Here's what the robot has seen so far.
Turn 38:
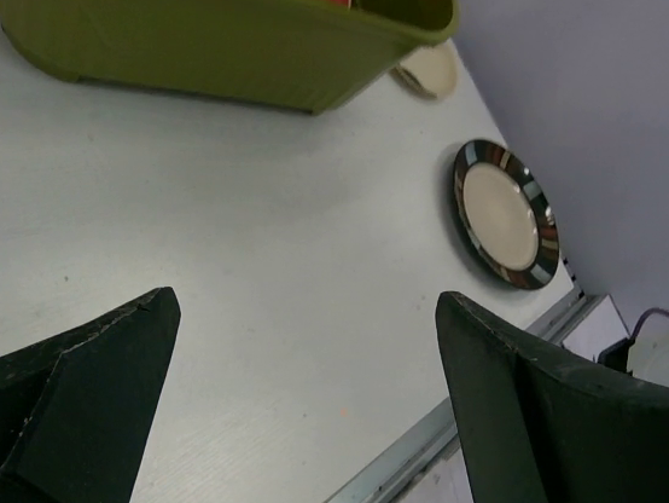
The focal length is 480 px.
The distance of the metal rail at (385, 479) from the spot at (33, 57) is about 46.1 cm.
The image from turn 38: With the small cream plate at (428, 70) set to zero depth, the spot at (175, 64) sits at -31.8 cm.
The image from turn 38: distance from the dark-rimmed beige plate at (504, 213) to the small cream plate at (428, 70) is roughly 23.4 cm
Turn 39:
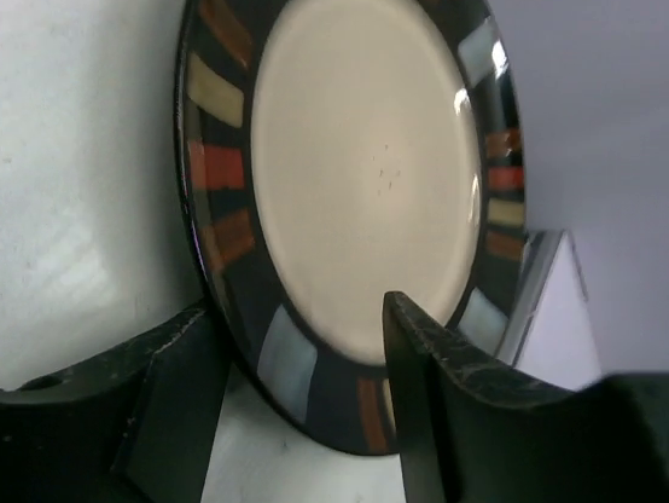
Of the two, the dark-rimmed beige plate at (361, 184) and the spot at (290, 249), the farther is the dark-rimmed beige plate at (361, 184).
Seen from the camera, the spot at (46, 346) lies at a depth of 11.3 cm.
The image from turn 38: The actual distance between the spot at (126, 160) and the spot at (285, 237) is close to 15.6 cm.
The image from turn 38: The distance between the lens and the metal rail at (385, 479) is 43.8 cm.
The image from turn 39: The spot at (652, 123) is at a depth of 31.7 cm.
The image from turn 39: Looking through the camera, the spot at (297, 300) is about 16.6 cm away.
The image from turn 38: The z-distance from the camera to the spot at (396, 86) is 64.0 cm.
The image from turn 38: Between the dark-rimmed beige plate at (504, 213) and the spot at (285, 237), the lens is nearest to the spot at (285, 237).
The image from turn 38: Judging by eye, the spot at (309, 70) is 41.9 cm from the camera.
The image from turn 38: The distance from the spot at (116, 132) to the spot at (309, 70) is 17.4 cm.
